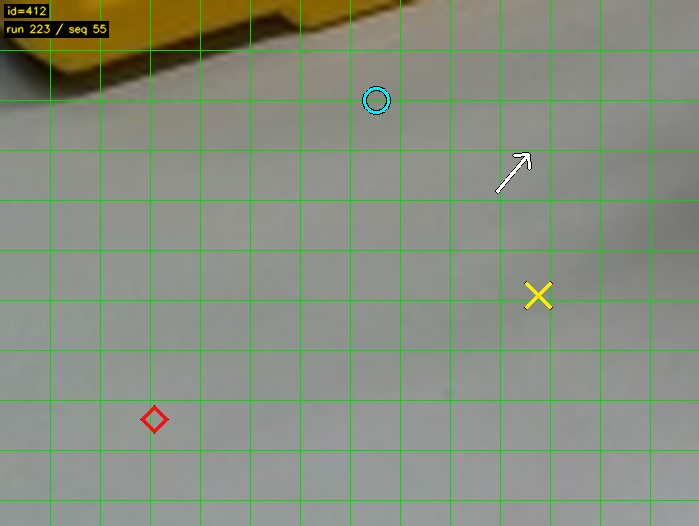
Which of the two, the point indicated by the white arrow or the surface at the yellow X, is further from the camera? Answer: I think the point indicated by the white arrow.
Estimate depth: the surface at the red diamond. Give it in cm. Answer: 20.3 centimeters.
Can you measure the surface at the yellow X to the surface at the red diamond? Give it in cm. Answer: approx 8.0 centimeters
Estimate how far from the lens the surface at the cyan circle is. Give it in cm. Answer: Around 29.0 centimeters.
